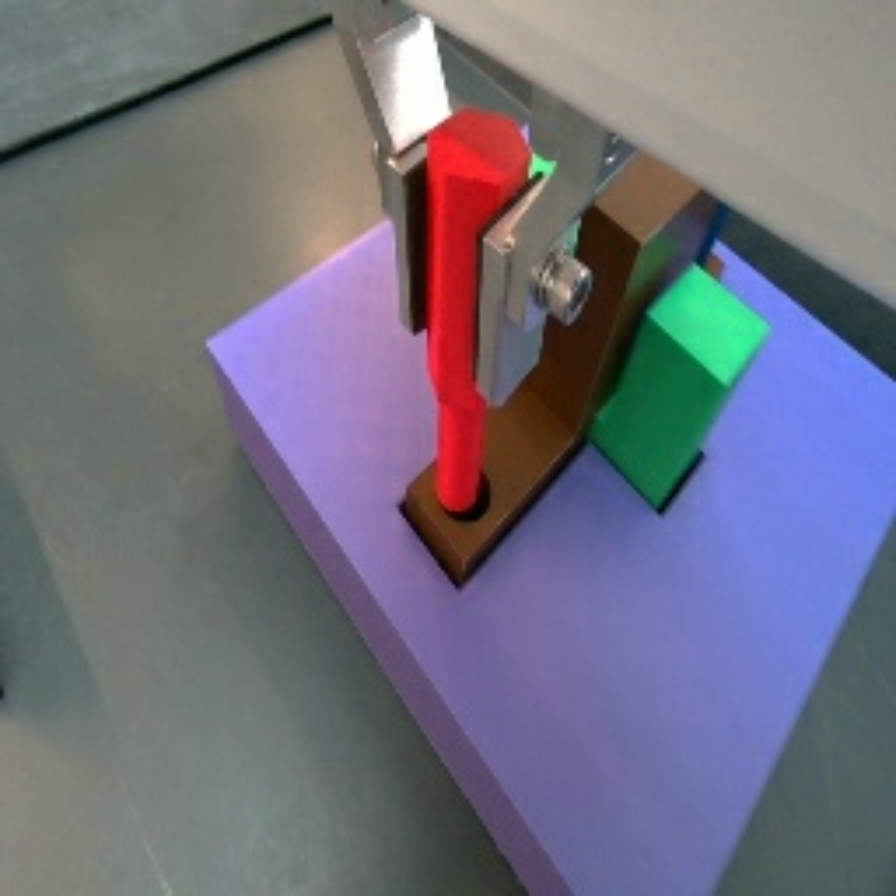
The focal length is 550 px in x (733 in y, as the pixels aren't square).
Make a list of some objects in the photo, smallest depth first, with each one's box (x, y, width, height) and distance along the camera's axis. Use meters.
1. brown L-shaped block: [402, 154, 316, 430]; 0.156 m
2. green rectangular block: [592, 266, 178, 242]; 0.173 m
3. purple base board: [210, 224, 686, 672]; 0.178 m

